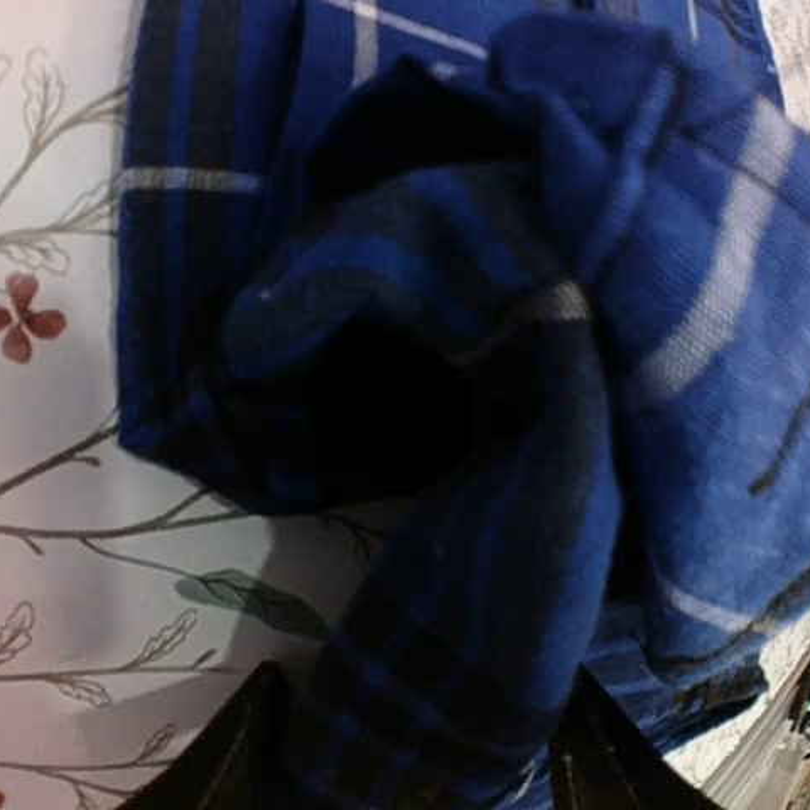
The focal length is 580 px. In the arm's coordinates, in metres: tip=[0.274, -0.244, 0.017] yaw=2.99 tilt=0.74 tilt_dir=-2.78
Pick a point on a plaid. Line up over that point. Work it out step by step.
Plaid: at (561, 296)
Where the gripper would land: (367, 650)
Error right in the image ≈ -0.010 m (measured in the arm's xy plane; from this camera angle, the point appears right of the landing spot)
Error up in the image ≈ 0.065 m
Image right, in the arm's axes = (cos(yaw), sin(yaw)) = (cos(2.99), sin(2.99)) = (-0.989, 0.151)
Image up, in the arm's axes = (-sin(yaw), cos(yaw)) = (-0.151, -0.989)
Move = error right × image right + error up × image up = -0.010 × (-0.989, 0.151) + 0.065 × (-0.151, -0.989) = (0.000, -0.066) m
Target = tip + move = (0.274, -0.244) + (0.000, -0.066) = (0.274, -0.310) m
Distance to move = √(0.000² + (-0.066)²) = 0.066 m
Lined up already (within 0.02 m)? 0.066 ≥ 0.02, so no
